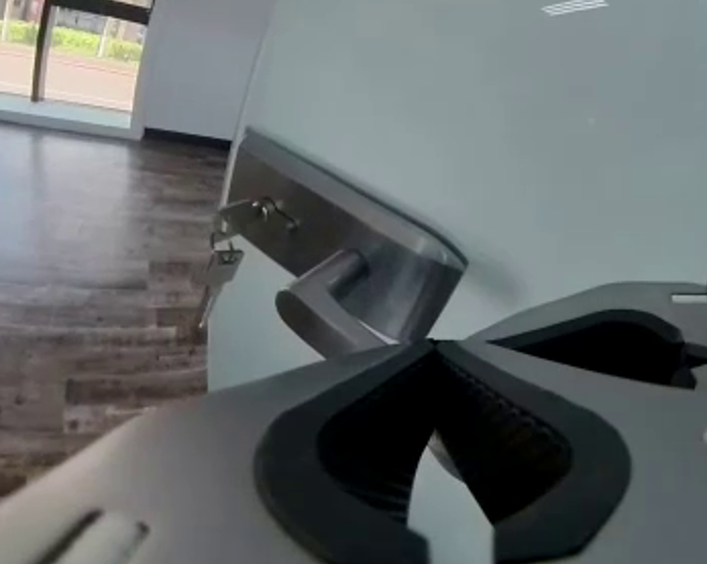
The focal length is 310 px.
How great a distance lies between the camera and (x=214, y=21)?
1.705m

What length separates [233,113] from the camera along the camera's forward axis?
226.1 centimetres

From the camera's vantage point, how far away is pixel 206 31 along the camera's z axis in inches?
68.57

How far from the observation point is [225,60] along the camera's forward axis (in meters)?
1.933

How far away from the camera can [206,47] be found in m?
1.828

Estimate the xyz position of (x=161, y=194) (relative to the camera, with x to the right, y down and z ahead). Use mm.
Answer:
(-1197, -467, 1784)

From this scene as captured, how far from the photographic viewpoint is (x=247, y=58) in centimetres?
197.2

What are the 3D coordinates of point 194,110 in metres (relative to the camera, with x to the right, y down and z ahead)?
(-1.327, -1.247, 2.146)

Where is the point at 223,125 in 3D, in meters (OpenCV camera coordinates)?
(-1.132, -1.210, 2.308)

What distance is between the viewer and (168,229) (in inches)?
63.85

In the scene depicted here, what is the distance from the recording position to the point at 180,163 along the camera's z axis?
82.41 inches

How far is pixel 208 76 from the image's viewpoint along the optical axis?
6.511 feet
